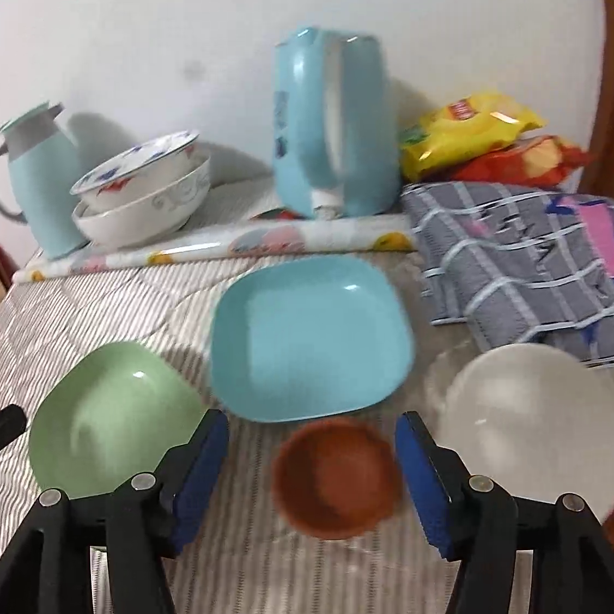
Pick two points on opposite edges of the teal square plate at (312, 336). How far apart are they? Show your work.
True size ≈ 14.4 cm
Opposite edges: (210, 354), (408, 321)
Size in the image = √((408 − 210)² + (354 − 321)²) = 201 px
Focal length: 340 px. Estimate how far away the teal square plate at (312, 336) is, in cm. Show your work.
Depth = focal length × true size ÷ size in the image = 340 × 14.4 ÷ 201 = 24.4 cm
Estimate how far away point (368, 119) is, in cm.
27.1
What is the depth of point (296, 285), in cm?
28.6
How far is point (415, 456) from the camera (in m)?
0.090
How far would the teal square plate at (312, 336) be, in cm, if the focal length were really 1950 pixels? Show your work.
Depth = focal length × true size ÷ size in the image = 1950 × 14.4 ÷ 201 = 139.7 cm
